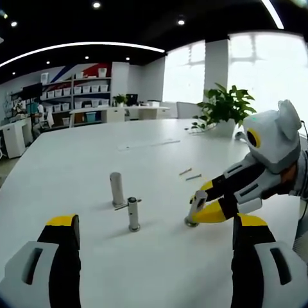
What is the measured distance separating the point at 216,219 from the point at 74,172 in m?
0.347

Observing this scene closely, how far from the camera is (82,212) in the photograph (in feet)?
0.676

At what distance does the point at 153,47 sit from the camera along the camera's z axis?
3629mm

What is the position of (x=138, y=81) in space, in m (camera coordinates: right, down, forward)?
(-0.673, -3.129, 5.283)

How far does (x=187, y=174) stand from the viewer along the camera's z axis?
1.167ft

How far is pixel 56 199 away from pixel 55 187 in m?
0.046

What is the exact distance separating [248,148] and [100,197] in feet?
2.429

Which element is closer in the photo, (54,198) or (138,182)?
(54,198)

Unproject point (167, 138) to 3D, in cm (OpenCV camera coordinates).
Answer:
(6.5, -7.7, 66.5)

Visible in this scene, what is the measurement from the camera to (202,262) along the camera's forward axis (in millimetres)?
132

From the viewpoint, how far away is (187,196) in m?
0.269

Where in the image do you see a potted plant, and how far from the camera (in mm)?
(224, 108), 730 mm

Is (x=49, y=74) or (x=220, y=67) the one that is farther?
(x=49, y=74)

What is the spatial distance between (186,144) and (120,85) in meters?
5.241

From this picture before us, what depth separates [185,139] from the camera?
0.664 metres

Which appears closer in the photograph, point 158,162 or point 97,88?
point 158,162

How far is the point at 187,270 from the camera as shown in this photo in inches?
4.84

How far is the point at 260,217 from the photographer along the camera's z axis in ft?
0.633
